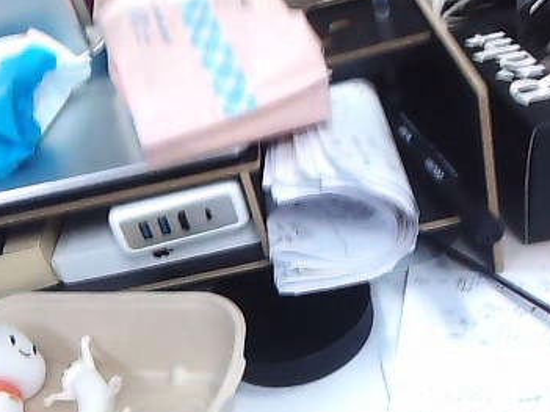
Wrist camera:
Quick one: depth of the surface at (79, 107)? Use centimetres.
about 46.5 centimetres

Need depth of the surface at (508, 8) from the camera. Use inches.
about 23.3 inches

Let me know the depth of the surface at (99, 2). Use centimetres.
about 44.8 centimetres

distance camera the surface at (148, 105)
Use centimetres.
about 34.8 centimetres

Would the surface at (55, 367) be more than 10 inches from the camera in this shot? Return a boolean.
true

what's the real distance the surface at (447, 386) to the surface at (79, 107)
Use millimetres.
about 284 millimetres

